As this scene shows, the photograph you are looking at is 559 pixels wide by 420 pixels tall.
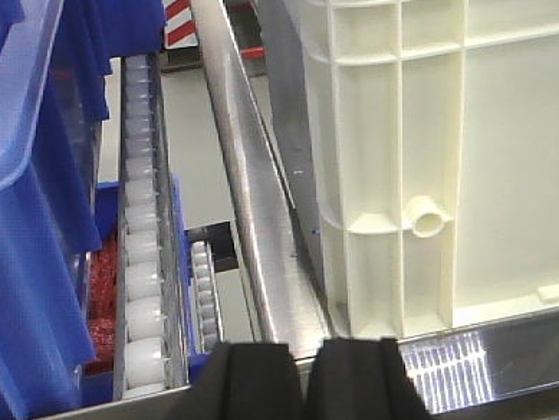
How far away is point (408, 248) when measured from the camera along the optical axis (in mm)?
356

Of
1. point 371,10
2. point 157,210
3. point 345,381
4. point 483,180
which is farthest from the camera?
point 157,210

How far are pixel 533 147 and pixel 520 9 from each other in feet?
0.23

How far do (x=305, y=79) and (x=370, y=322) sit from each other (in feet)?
0.47

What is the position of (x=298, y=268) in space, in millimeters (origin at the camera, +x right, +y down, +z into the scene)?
(11, 36, 430)

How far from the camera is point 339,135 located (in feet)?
1.05

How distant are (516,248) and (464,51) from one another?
12.2 cm

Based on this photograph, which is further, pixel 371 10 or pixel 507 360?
pixel 507 360

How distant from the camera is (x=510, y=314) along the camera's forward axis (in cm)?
38.3

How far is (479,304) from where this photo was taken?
387mm

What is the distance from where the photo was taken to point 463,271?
371 mm

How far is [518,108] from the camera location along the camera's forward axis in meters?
0.32

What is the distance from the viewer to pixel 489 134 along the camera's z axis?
1.061ft

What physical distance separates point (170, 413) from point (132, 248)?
406 millimetres

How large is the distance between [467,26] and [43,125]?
0.23m

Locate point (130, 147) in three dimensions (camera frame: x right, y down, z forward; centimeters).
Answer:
(-12.8, -5.3, 61.1)

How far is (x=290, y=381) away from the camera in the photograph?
4.04 inches

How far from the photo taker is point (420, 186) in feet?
1.11

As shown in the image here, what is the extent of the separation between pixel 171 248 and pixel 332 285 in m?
0.15

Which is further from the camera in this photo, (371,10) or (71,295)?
(71,295)

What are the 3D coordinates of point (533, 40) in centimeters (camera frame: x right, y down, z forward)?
(10.8, -7.2, 29.8)

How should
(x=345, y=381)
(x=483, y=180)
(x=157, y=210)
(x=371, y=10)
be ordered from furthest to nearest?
(x=157, y=210) > (x=483, y=180) > (x=371, y=10) > (x=345, y=381)

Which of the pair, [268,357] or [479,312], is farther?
[479,312]
